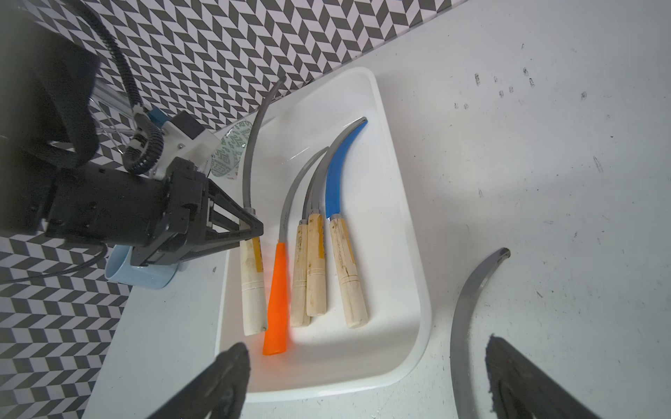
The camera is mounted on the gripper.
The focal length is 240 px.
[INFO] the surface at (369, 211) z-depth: 0.31 metres
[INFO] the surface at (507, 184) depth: 0.24 metres
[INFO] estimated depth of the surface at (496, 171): 0.25 metres
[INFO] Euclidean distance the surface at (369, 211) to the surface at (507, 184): 0.15 metres
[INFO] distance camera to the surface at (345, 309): 0.26 metres
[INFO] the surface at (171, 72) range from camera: 0.55 metres
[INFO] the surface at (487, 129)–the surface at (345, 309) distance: 0.25 metres
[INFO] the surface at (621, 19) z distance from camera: 0.25 metres
